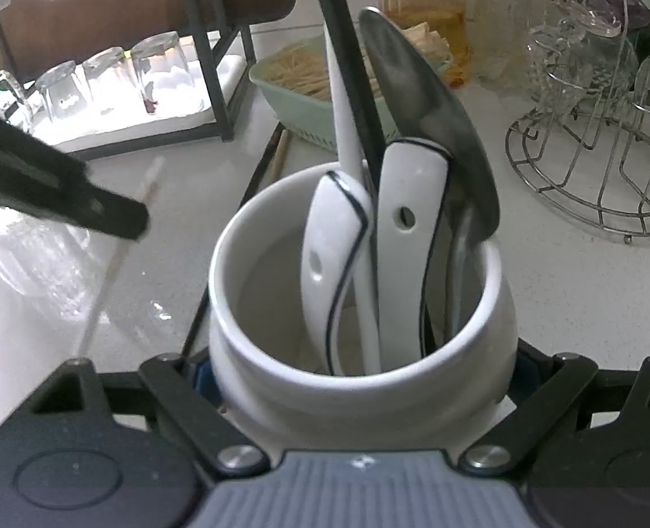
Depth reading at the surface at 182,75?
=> 381 mm
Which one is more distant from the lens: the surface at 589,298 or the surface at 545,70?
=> The surface at 545,70
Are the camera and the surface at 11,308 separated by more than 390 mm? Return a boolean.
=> False
